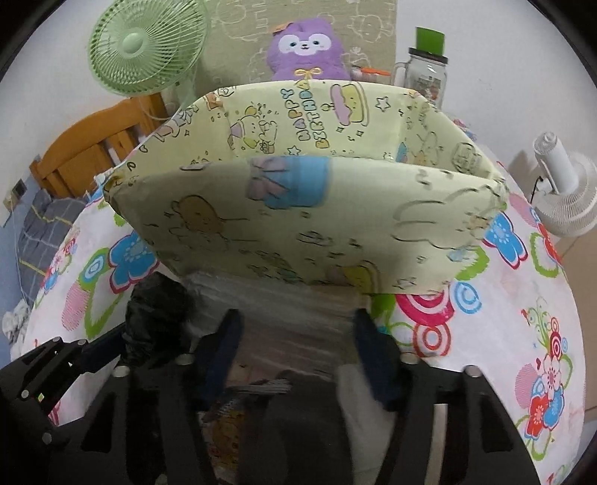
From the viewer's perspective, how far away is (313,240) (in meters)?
0.102

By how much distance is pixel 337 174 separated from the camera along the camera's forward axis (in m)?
0.073

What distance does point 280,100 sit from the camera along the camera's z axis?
0.584ft

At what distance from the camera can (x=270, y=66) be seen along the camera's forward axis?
1.048 ft

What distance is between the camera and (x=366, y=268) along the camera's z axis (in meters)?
0.117

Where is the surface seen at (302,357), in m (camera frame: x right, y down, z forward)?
(0.003, 0.058, 0.123)

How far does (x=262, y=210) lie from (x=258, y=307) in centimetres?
6.7

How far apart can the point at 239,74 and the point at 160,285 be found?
1.654 feet

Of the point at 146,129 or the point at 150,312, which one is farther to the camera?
the point at 146,129

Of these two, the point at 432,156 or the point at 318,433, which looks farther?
the point at 432,156

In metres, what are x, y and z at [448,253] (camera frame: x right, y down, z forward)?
(0.076, -0.001, 0.097)

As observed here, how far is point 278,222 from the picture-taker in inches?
3.76

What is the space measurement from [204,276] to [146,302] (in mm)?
43

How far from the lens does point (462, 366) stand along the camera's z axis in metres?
0.109

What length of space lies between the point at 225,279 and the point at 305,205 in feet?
0.271

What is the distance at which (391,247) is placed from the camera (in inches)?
3.90

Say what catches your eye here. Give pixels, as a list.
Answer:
- clear plastic-wrapped pack (284,317)
- white fan (563,194)
